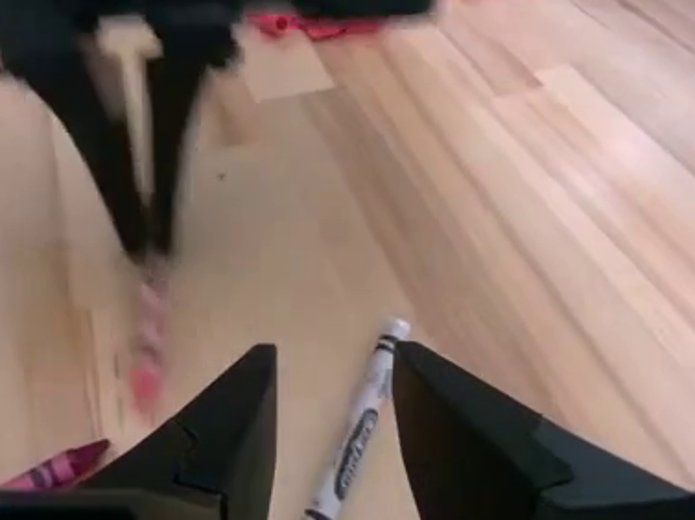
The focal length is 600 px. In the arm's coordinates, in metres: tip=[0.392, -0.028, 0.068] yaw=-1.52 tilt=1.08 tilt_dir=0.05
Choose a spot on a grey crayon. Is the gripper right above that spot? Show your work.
Grey crayon: at (349, 452)
Spot straight below the gripper: (326, 506)
Error right in the image ~ 0.007 m
Error up in the image ~ 0.016 m
Image right, in the arm's axes = (cos(yaw), sin(yaw)) = (cos(-1.52), sin(-1.52)) = (0.051, -0.999)
Image up, in the arm's axes = (-sin(yaw), cos(yaw)) = (0.999, 0.051)
Move = error right * image right + error up * image up = 0.007 * (0.051, -0.999) + 0.016 * (0.999, 0.051) = (0.016, -0.006) m
Target = tip + move = (0.392, -0.028) + (0.016, -0.006) = (0.408, -0.034) m
Distance to move = sqrt(0.016**2 + (-0.006)**2) = 0.017 m
Lined up (within 0.02 m)? 0.017 < 0.02, so yes
